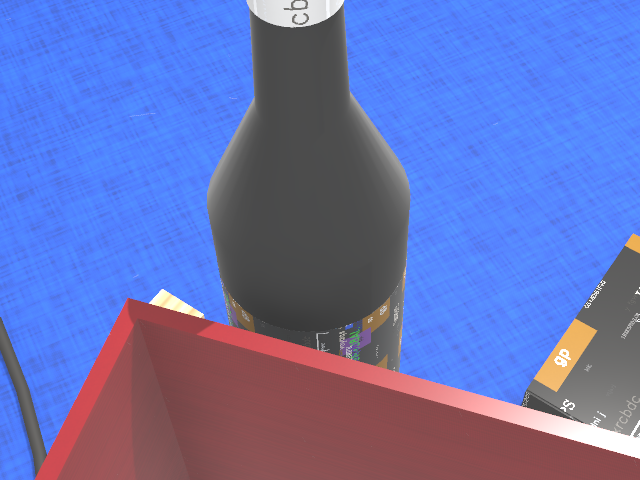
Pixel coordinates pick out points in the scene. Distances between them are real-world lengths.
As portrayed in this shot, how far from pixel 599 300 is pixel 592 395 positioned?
0.187 feet

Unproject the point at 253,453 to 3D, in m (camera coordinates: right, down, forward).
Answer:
(-0.028, 0.091, 0.454)

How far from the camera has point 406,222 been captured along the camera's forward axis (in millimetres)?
391

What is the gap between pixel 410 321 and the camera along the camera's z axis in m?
0.579

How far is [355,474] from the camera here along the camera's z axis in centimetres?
43.6

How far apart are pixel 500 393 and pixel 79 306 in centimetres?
23.5

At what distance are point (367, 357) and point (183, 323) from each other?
8.6 cm

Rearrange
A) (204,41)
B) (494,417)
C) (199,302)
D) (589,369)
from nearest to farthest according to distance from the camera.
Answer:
1. (494,417)
2. (589,369)
3. (199,302)
4. (204,41)

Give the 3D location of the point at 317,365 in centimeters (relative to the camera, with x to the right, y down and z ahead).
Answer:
(-0.1, 4.4, 37.2)

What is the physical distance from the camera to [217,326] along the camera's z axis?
38.3cm

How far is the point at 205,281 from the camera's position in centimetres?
59.8

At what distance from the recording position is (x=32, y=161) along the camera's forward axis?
0.653 meters

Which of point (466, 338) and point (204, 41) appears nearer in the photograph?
point (466, 338)

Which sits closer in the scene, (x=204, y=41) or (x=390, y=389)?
(x=390, y=389)

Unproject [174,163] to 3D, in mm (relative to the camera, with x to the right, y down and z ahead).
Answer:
(-89, -47, 649)

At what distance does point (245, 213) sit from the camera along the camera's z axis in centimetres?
36.9

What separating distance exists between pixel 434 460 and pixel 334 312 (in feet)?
0.224

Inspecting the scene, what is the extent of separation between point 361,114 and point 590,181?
30.7cm

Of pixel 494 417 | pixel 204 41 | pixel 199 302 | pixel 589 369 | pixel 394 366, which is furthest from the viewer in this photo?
pixel 204 41

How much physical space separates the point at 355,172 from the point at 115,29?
1.338 feet

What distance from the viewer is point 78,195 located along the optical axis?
2.089 ft

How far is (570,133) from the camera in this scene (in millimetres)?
654

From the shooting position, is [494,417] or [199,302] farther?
[199,302]
